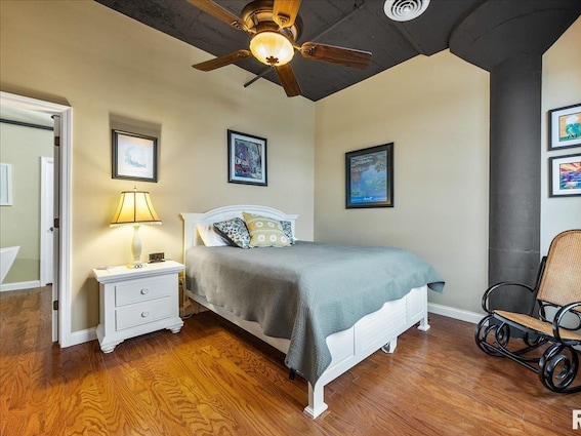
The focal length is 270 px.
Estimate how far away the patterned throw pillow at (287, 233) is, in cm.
363.4
